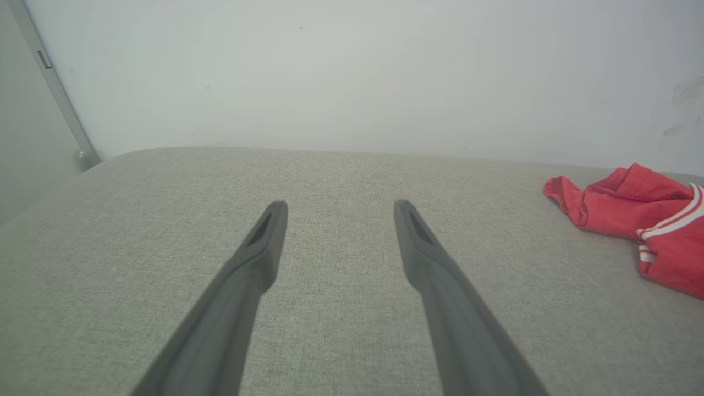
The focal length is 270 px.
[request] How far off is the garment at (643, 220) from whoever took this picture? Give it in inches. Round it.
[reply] 10 in
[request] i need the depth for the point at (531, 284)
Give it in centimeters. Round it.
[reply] 22 cm
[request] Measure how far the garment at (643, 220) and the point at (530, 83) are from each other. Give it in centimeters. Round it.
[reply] 40 cm
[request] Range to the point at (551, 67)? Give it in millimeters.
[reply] 535 mm
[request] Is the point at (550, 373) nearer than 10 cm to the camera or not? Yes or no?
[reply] no
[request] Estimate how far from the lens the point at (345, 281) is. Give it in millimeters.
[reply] 215 mm
